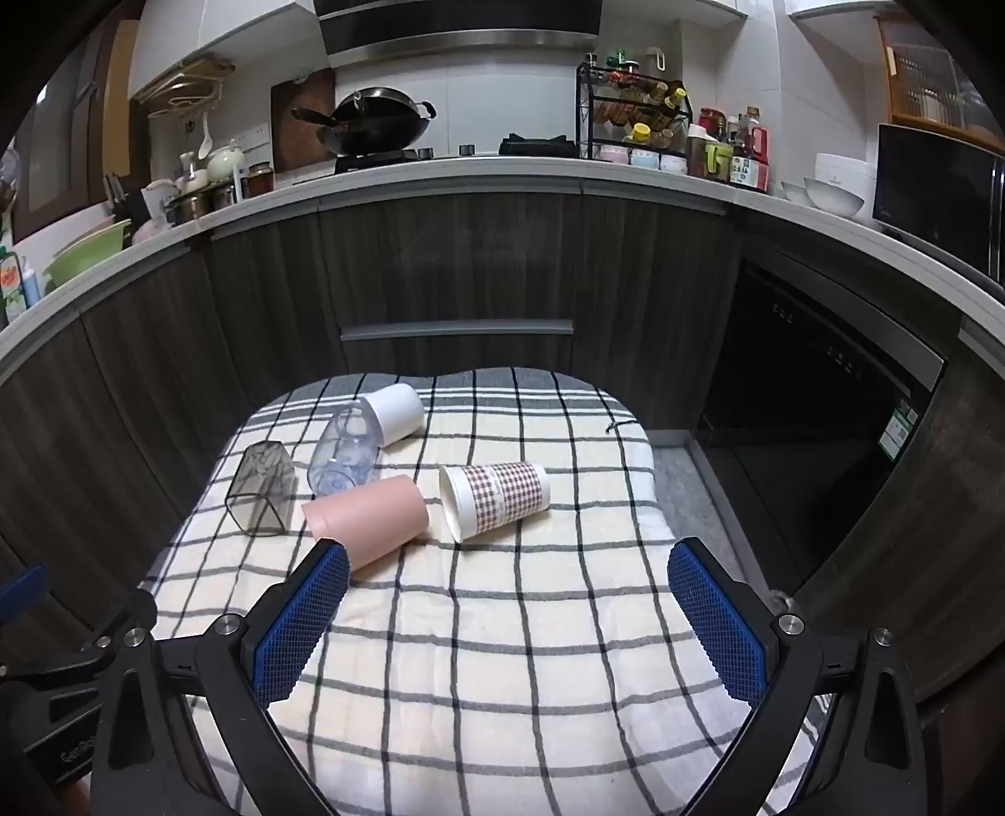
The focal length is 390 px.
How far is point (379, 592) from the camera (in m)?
0.305
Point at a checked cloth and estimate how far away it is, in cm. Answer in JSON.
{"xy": [528, 667], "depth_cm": 25.5}
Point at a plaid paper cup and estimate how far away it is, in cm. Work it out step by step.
Position in the image: (483, 497)
Edges: (493, 465), (497, 527)
Size in pixels = sqrt((497 - 493)^2 + (527 - 465)^2) = 62 px
True size ≈ 5.5 cm
Distance from the camera = focal length * true size / size in pixels = 390 * 5.5 / 62 = 34.6 cm
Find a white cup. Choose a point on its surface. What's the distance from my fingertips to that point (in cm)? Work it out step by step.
Where the fingertips would meet: at (511, 538), depth ≈ 12.9 cm
White cup: at (396, 412), depth ≈ 43.4 cm
Ahead = object depth - fingertip depth = 43.4 - 12.9 = 30.5 cm
Right of the fingertips ≈ -13.1 cm
Down from the fingertips ≈ -5.9 cm
Distance = sqrt(ahead^2 + right^2 + down^2) = sqrt(30.5^2 + (-13.1)^2 + (-5.9)^2) = 33.7 cm
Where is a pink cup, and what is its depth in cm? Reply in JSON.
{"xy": [375, 516], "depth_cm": 30.8}
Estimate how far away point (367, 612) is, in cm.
28.8
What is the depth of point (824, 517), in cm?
50.4
